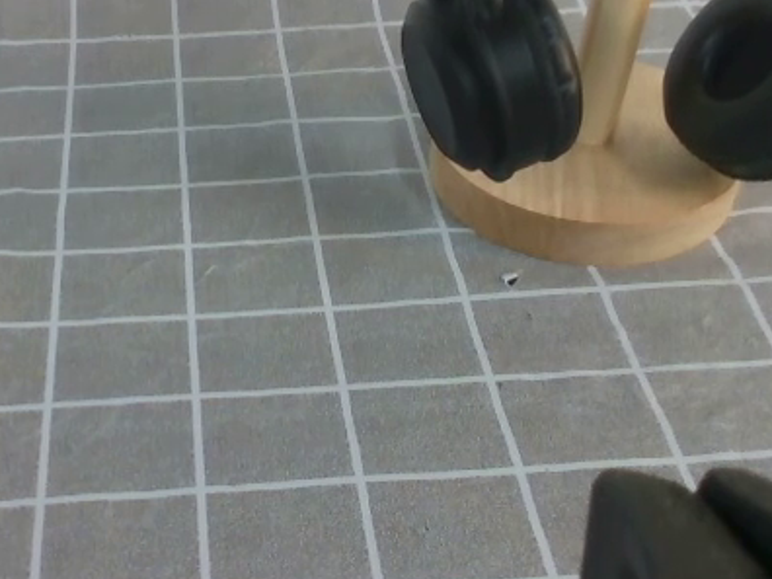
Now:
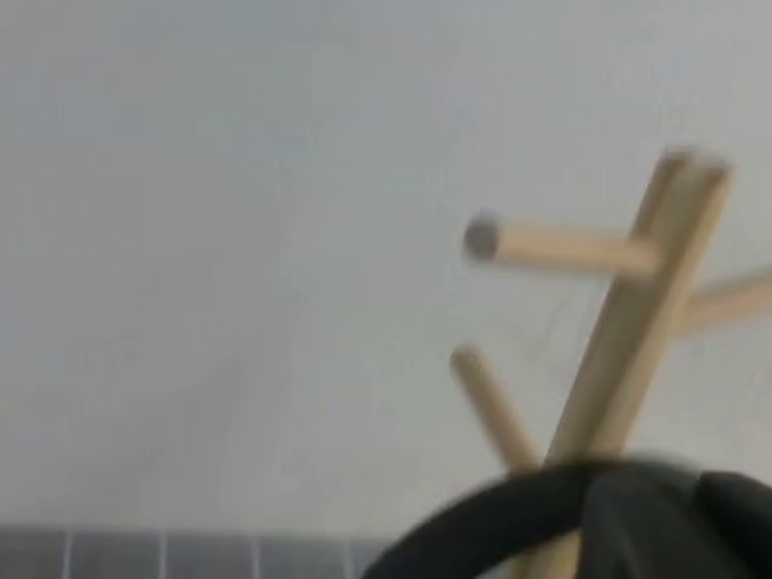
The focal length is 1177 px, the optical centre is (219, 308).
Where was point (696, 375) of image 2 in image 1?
out of view
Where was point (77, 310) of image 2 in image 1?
out of view
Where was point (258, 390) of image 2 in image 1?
out of view
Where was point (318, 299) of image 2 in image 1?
out of view
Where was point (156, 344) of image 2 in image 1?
out of view
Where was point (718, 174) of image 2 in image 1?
out of view
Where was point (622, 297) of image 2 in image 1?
out of view
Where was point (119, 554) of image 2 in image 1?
out of view
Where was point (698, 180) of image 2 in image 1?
out of view
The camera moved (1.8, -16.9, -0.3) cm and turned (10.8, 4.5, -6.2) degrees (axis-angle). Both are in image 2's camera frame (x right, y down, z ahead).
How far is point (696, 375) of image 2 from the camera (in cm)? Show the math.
In image 1: out of view, so can't triangulate
Depth by eye ≈ 57.9 cm
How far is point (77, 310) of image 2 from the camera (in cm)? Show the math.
In image 1: out of view, so can't triangulate
Depth by eye ≈ 54.3 cm
